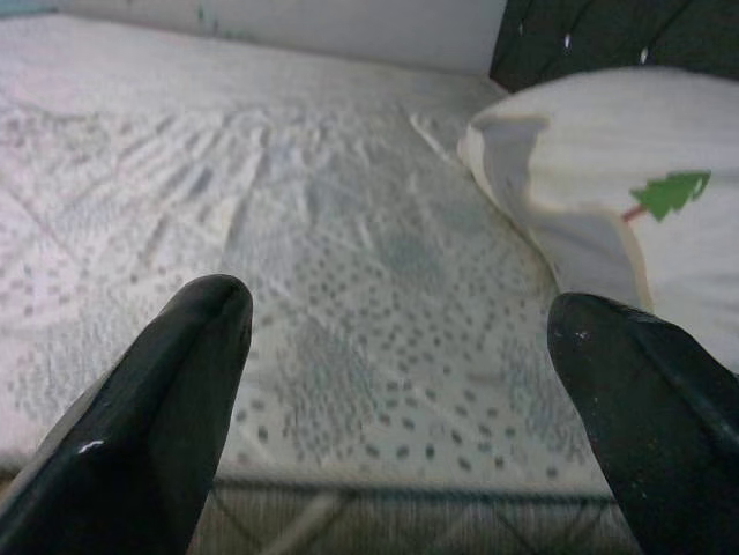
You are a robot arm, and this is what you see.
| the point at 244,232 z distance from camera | 17 inches |
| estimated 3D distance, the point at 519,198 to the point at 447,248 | 4 inches |
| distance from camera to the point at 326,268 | 16 inches |
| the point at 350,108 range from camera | 35 inches |
